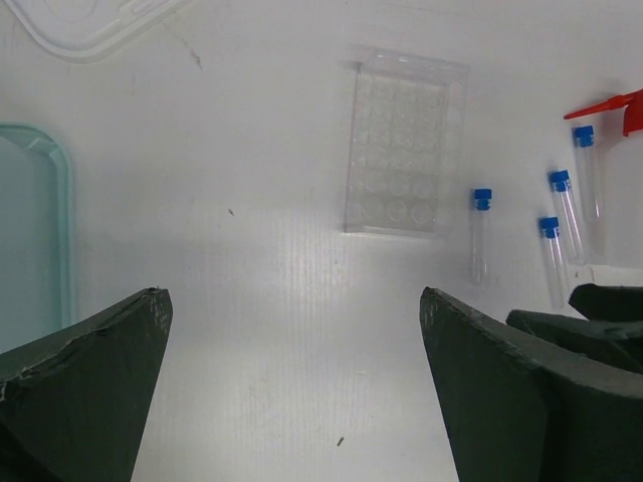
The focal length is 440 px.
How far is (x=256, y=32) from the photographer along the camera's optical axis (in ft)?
1.072

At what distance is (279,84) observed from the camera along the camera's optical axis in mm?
331

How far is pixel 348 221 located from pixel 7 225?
224mm

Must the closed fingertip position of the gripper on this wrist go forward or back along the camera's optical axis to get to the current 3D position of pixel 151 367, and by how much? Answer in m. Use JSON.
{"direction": "back", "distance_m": 0.020}

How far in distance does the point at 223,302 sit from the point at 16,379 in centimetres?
25.4

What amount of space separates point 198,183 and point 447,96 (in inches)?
8.38

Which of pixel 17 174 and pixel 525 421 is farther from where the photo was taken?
pixel 17 174

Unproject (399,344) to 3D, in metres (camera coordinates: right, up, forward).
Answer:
(0.062, -0.084, 0.354)

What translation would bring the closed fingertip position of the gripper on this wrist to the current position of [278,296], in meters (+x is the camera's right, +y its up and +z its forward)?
(-0.023, -0.023, 0.182)

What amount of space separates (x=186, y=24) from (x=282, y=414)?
0.301 metres

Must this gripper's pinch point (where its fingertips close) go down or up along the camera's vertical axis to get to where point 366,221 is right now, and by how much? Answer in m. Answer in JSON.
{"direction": "up", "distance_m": 0.035}

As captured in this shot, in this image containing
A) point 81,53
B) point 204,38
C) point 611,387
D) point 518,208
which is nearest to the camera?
point 611,387

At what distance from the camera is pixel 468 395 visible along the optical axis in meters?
0.108

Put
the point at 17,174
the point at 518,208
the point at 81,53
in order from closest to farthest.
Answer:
the point at 17,174
the point at 81,53
the point at 518,208

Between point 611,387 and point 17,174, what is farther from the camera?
point 17,174

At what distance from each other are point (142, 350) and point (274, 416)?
0.763 ft

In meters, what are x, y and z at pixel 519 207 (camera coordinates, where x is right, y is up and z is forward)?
(0.168, 0.028, 0.379)

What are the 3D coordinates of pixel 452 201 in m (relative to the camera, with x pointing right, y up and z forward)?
(0.107, 0.032, 0.364)

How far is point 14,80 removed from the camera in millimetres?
288

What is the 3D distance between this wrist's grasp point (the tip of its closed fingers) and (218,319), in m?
0.188

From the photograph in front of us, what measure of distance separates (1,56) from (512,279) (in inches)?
16.69

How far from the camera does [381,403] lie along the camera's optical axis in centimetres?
35.0

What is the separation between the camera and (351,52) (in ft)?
1.128

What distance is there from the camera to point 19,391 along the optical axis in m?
0.068

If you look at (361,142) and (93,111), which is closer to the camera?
(93,111)

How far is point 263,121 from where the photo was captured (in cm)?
32.8

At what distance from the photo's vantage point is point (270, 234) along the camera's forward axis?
329mm
